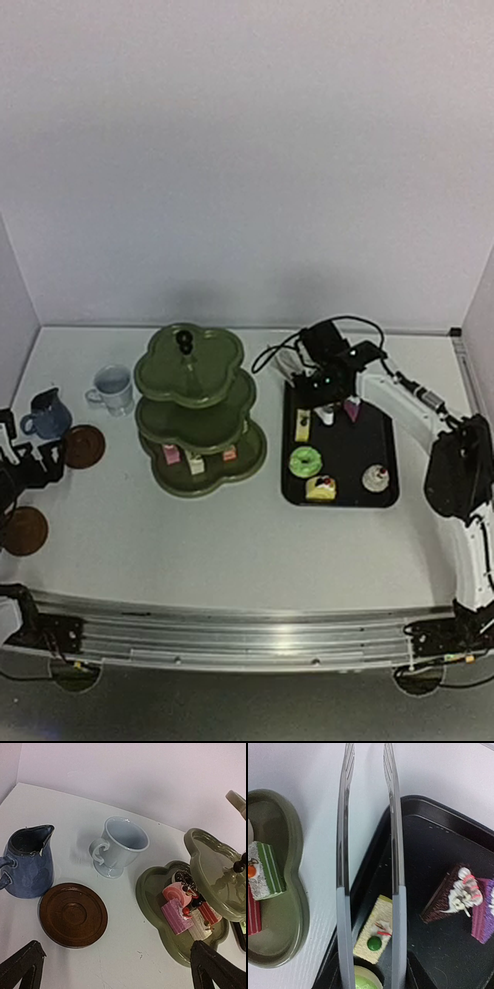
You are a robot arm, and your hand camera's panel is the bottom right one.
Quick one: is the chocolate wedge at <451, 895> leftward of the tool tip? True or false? false
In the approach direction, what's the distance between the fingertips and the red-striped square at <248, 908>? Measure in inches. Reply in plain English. Moving straight along its axis, the tool tip reaches the level of the red-striped square at <248, 908> after 3.2 inches.
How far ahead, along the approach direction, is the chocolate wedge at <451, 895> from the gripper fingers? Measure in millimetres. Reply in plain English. Measured along the approach axis, the fingertips are short of the chocolate wedge at <451, 895> by 72 millimetres.
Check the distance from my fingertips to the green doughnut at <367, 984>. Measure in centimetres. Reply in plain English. Measured from the fingertips, the green doughnut at <367, 984> is 10.5 centimetres away.
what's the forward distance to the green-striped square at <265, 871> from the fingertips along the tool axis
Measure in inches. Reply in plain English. The fingertips would come level with the green-striped square at <265, 871> after a forward move of 3.8 inches.
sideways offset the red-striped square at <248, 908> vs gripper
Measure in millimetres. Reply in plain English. The sideways correction needed to align the end effector with the red-striped square at <248, 908> is 156 millimetres to the left.
